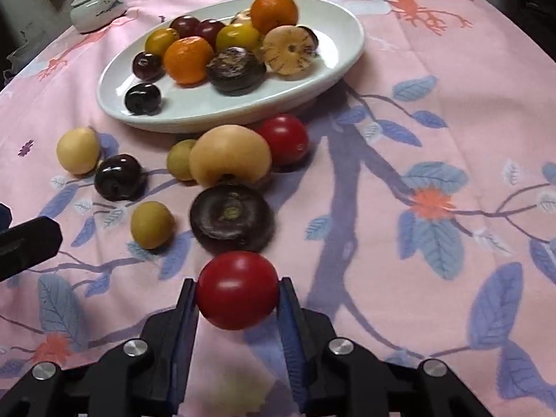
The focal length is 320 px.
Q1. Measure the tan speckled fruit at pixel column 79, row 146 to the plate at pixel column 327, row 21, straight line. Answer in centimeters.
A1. 26.2 centimeters or so.

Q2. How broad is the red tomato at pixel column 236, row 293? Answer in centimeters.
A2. That'd be about 2.9 centimeters.

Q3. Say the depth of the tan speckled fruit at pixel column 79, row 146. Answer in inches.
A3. That's 8.8 inches.

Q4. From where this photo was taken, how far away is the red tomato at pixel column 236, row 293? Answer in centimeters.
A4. 10.5 centimeters.

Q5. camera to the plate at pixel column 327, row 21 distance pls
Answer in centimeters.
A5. About 27.2 centimeters.

